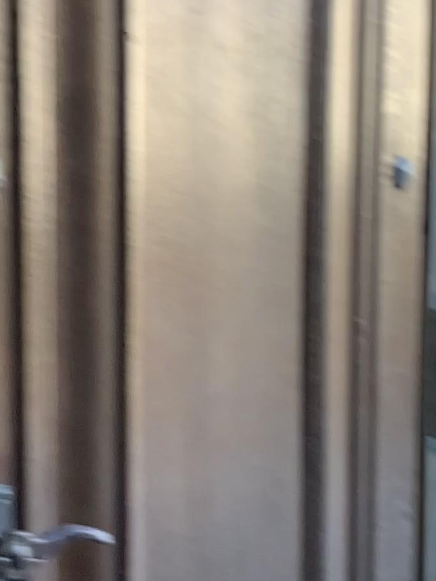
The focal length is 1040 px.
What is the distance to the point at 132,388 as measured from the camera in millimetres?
1445

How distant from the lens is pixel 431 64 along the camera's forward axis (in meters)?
2.01

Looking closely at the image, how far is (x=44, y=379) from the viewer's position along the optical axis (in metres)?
1.36

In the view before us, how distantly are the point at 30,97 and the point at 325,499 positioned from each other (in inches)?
36.0

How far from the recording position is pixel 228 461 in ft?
5.42

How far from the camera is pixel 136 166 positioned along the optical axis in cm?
142

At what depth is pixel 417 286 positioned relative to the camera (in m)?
2.03

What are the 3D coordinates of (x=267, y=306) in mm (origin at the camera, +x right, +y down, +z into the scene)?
(79, 25, 1702)

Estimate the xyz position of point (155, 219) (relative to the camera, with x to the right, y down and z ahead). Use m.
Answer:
(-0.09, -0.10, 1.48)

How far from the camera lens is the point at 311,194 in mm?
1755

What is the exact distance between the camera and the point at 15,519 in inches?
52.5

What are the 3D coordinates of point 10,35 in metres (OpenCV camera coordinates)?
(-0.26, -0.32, 1.28)

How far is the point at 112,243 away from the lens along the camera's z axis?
1.41 metres
